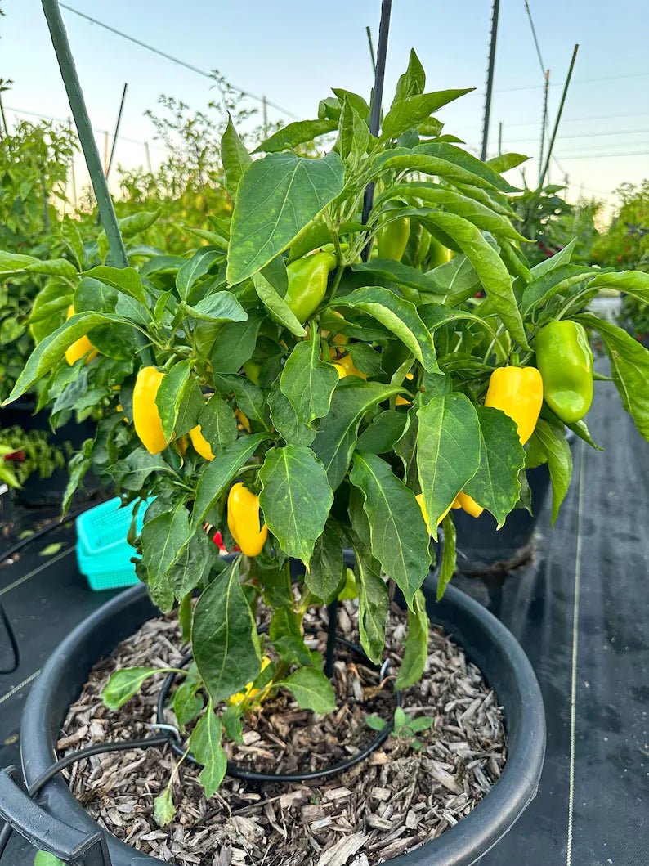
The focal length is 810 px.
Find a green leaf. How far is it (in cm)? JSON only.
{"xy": [393, 524], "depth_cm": 57.4}
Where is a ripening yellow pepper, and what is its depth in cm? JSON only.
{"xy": [148, 410], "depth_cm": 62.0}
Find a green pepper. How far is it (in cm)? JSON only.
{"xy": [565, 369], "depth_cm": 56.2}
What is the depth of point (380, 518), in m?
0.576
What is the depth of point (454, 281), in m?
0.640
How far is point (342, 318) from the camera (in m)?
0.632
